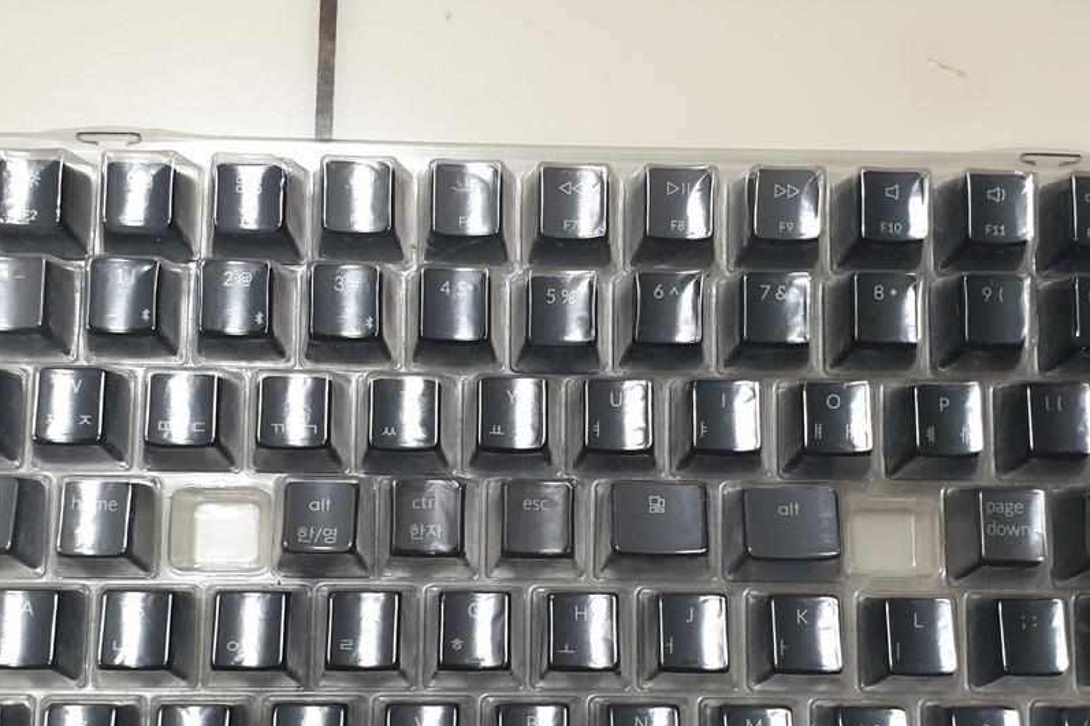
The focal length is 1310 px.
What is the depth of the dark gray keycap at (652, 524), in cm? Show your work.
Endpoints: (610, 519), (707, 519)
True size ≈ 1.9 cm
Apparent size = 707 - 610 = 97 px
Depth = focal length × true size / apparent size = 1310 × 1.9 / 97 = 25.7 cm
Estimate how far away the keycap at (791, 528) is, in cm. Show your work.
Endpoints: (742, 524), (840, 524)
True size ≈ 1.9 cm
Apparent size = 840 - 742 = 98 px
Depth = focal length × true size / apparent size = 1310 × 1.9 / 98 = 25.4 cm
